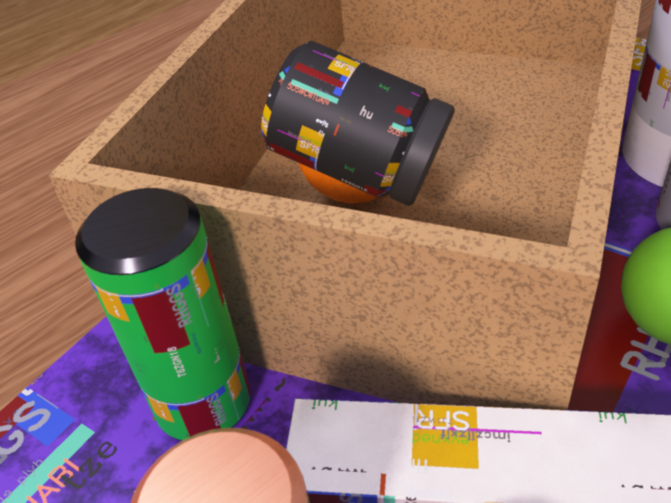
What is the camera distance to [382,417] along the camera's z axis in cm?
33.4

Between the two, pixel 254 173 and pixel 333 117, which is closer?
pixel 333 117

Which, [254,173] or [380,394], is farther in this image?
[254,173]

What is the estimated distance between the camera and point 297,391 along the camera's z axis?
0.393 m

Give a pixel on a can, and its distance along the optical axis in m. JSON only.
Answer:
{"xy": [166, 308], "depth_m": 0.301}

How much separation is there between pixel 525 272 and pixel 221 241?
0.467 feet

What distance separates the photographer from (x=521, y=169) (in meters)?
0.509

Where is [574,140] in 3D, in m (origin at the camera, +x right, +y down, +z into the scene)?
(0.177, -0.082, 0.528)

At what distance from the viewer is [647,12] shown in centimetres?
66.4

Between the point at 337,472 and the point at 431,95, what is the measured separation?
362 mm

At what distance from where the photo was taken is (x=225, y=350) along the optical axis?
0.343m

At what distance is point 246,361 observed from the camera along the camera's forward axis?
40.9 centimetres

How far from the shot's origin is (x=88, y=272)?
294mm

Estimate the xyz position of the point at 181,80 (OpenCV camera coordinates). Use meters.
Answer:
(-0.091, -0.102, 0.424)

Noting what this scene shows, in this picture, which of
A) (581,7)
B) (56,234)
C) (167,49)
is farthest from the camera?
(167,49)

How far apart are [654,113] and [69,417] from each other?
40.3 centimetres

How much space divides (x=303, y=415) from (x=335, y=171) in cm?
13.5

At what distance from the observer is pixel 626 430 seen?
0.318 meters
